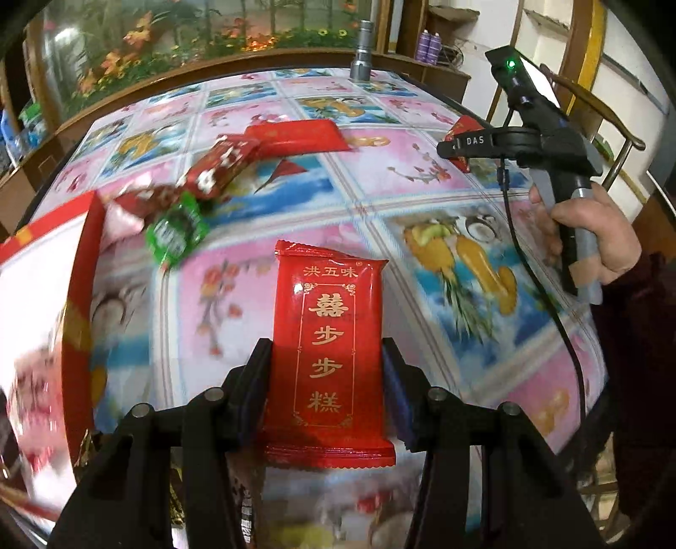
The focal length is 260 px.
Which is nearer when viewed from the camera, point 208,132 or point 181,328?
point 181,328

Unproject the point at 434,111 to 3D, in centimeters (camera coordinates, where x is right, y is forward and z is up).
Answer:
(19.2, 36.0, 29.1)

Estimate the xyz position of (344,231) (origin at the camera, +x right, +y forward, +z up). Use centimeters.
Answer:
(1.3, 17.4, 3.1)

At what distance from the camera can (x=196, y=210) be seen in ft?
0.515

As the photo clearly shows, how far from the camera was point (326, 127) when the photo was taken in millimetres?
234

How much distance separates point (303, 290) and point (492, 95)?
5.427ft

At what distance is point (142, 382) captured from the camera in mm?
107

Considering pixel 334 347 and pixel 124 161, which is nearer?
pixel 334 347

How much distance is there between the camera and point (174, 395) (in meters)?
0.107

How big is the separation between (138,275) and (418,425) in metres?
0.179

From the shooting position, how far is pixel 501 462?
0.144 ft

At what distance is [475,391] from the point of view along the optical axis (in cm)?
11.5

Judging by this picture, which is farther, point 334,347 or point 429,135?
point 429,135

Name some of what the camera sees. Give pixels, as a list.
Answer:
- red-rimmed box [80,270]
- chair [598,104]

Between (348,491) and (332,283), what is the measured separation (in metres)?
0.101

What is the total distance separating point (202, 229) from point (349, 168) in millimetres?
138

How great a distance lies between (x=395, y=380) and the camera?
0.086 meters

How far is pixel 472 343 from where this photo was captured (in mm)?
131
